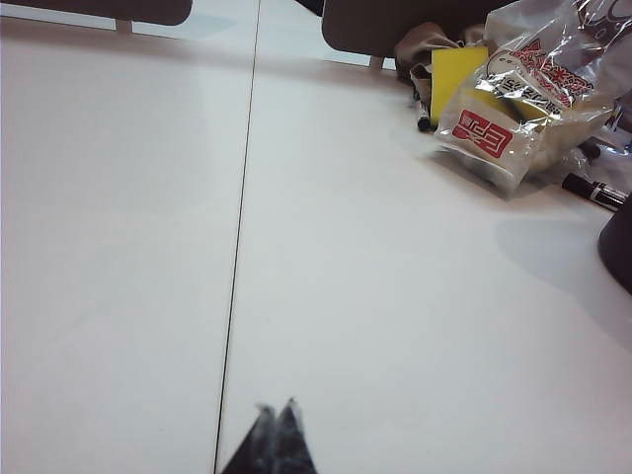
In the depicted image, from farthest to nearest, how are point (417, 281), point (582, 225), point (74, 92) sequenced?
1. point (74, 92)
2. point (582, 225)
3. point (417, 281)

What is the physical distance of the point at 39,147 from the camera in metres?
0.389

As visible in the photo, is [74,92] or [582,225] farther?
[74,92]

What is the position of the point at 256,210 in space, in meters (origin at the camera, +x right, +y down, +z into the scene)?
(-0.053, -0.020, 0.365)

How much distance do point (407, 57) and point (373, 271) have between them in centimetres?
47.8

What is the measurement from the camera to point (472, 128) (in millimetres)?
465

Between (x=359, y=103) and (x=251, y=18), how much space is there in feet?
1.431

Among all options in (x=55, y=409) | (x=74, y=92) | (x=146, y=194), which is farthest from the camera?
(x=74, y=92)

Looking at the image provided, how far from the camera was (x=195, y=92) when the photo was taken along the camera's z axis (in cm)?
54.7

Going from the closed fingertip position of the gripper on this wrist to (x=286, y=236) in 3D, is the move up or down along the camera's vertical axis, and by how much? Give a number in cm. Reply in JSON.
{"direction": "up", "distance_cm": 3.6}

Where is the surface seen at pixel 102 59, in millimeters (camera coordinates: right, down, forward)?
(-283, -227, 583)

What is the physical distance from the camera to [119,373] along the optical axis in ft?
0.747

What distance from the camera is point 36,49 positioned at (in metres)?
0.576

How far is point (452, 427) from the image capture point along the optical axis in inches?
9.21

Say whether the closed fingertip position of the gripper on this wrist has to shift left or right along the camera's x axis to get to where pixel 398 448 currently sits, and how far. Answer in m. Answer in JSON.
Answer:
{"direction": "right", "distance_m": 0.046}

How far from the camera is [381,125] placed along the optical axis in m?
0.558

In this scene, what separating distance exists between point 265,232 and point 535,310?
0.671 ft

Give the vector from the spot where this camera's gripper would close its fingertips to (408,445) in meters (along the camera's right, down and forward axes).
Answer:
(0.051, 0.066, 0.126)

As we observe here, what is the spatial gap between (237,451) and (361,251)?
17.9 cm

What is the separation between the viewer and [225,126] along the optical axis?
1.586 ft

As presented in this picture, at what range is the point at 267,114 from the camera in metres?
0.532

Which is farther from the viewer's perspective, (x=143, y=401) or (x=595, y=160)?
(x=595, y=160)

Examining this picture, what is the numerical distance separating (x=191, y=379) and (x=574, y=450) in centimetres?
20.2

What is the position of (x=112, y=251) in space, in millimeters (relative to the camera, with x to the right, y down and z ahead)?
(-139, 10, 300)

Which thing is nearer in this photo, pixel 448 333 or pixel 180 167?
pixel 448 333

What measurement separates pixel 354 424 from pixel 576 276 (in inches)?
9.54

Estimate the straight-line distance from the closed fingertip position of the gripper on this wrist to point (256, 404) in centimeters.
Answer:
14.1
